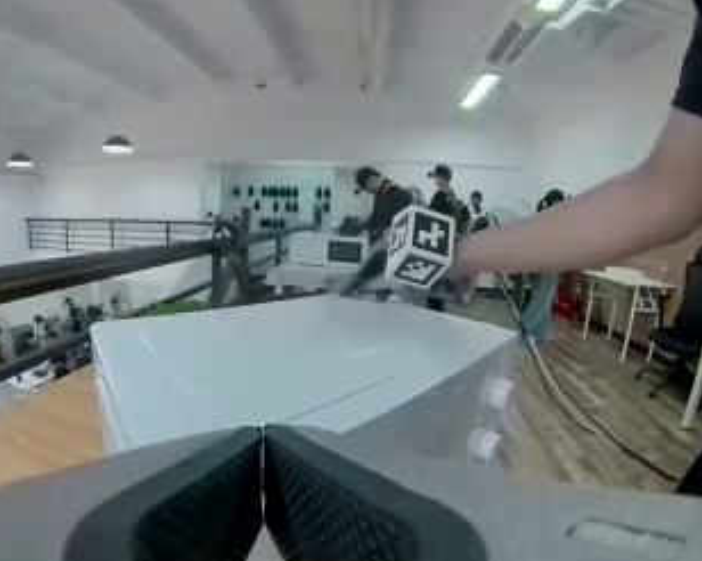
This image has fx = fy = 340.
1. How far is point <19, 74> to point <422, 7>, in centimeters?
roughly 590.2 cm
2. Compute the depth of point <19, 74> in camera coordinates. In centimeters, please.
Somewhere near 317.6 cm.
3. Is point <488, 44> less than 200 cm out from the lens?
Nope
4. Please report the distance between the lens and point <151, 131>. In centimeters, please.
It's roughly 532.3 cm from the lens.
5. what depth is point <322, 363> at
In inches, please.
It's roughly 12.8 in from the lens.
